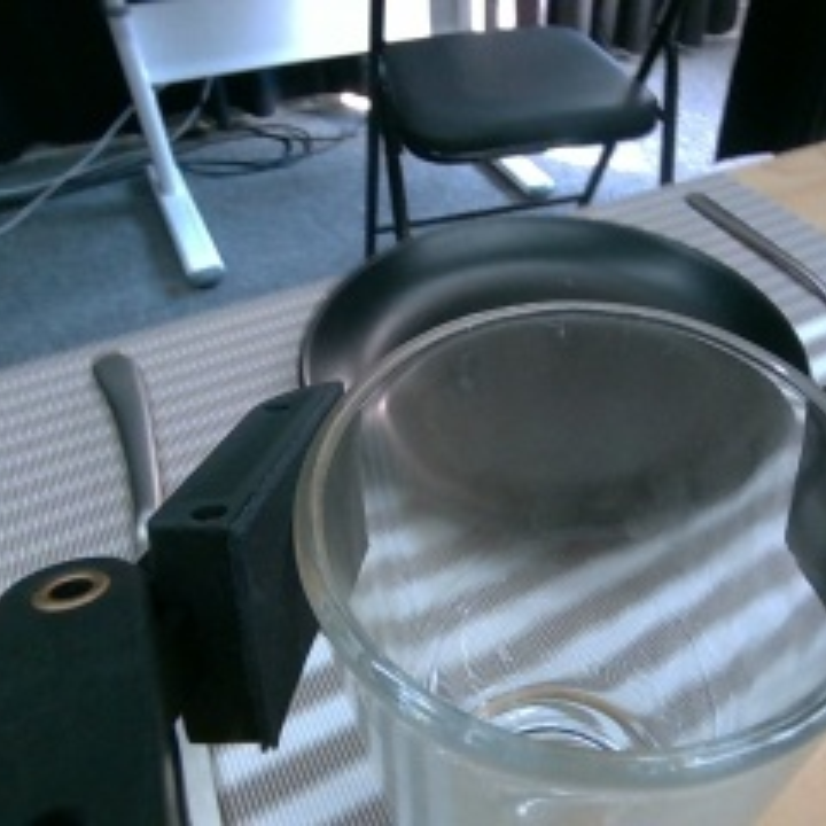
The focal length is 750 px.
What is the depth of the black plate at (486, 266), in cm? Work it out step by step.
True size: about 19.9 cm
Edge pixels: (326, 304), (759, 291)
Size in the image = sqrt((759 - 326)^2 + (304 - 291)^2) = 433 px
Depth = focal length * true size / size in the image = 750 * 19.9 / 433 = 34.5 cm
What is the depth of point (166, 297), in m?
1.408
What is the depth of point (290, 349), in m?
0.354
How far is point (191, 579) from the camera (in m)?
0.071
